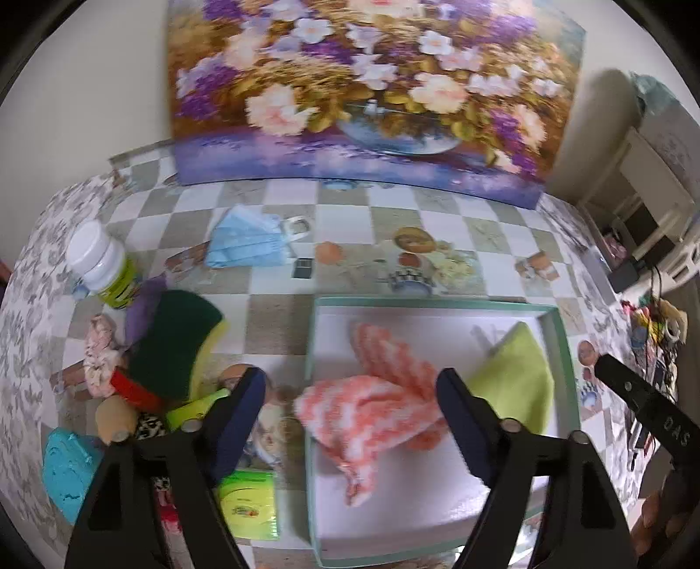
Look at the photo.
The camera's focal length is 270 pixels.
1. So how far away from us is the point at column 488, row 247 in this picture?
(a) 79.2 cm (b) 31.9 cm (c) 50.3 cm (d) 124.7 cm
(b) 31.9 cm
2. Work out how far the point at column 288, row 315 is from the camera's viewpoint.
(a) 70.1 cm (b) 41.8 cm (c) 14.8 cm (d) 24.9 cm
(d) 24.9 cm
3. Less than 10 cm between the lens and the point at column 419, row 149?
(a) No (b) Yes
(a) No
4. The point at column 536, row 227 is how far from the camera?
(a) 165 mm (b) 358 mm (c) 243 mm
(b) 358 mm
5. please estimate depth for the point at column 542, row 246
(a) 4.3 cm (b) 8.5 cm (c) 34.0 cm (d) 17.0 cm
(c) 34.0 cm
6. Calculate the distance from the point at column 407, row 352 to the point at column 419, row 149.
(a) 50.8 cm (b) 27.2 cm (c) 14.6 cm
(b) 27.2 cm
